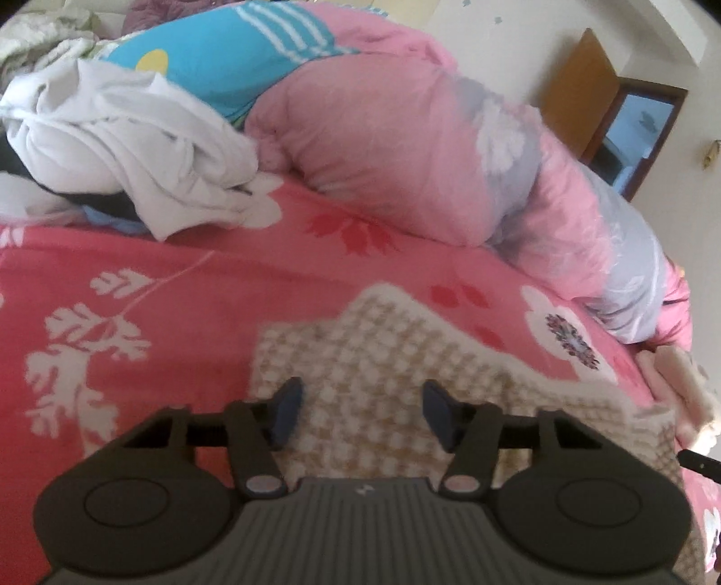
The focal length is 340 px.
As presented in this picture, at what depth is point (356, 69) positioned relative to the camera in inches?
13.73

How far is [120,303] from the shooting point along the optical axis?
0.179 m

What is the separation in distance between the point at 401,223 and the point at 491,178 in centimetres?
16.3

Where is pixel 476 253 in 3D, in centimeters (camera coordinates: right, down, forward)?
(20.0, -9.7, 56.4)

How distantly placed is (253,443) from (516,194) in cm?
55.5

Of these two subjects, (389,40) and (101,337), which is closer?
(101,337)

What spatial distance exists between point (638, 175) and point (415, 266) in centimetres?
236.8

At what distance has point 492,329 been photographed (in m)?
0.398

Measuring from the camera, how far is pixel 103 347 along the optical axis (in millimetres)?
149

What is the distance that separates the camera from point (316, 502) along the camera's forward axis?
0.175ft

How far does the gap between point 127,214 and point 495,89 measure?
8.746ft

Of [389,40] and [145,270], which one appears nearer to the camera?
[145,270]

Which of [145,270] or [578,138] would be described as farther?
[578,138]

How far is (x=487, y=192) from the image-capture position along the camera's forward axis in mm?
474

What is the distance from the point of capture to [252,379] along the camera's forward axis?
18.1cm

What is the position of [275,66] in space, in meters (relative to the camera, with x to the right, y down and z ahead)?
(-0.109, -0.302, 0.329)

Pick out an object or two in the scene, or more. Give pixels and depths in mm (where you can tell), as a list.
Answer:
- rolled pink-and-grey quilt (433,149): 414 mm
- crumpled white cloth (122,149): 203 mm
- pink floral bedspread (135,288): 196 mm
- beige-and-white checked knit garment (397,383)
- brown door (581,95): 1753 mm

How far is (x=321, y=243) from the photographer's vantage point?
0.371 m
